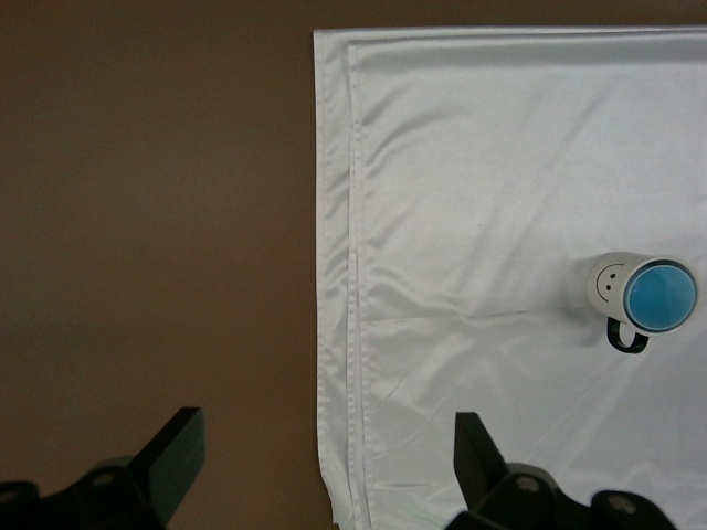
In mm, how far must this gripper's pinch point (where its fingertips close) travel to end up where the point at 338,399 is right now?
447

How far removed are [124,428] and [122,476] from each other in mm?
589

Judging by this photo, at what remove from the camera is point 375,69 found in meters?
0.532

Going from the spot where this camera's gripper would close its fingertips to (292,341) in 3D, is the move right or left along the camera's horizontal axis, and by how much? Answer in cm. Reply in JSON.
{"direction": "left", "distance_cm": 7.8}

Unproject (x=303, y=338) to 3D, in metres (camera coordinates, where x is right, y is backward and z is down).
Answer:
(-0.073, -0.585, 0.094)

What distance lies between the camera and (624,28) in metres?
0.525

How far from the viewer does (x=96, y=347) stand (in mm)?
585

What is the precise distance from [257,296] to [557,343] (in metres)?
0.413

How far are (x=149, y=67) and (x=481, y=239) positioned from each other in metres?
0.477

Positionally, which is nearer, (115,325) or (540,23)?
(540,23)

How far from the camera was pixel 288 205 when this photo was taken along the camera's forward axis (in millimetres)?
561

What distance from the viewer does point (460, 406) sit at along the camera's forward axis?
59.7cm

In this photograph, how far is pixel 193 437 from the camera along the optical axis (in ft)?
0.473

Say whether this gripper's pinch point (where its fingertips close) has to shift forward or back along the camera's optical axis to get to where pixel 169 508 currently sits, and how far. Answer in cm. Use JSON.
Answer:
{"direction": "back", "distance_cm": 4.0}

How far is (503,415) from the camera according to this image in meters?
0.599

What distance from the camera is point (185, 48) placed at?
532 mm

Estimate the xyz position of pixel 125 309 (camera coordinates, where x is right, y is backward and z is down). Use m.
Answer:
(-0.315, -0.578, 0.054)

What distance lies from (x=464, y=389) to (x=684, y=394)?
12.21 inches

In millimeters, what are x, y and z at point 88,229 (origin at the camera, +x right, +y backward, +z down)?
(-356, -563, -54)

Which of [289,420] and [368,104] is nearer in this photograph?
[368,104]

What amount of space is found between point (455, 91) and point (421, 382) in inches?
15.23

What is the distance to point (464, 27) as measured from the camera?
1.721ft

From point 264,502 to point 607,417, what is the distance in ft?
1.658

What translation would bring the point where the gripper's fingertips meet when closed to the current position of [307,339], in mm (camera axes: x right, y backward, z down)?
(-57, -420, 33)
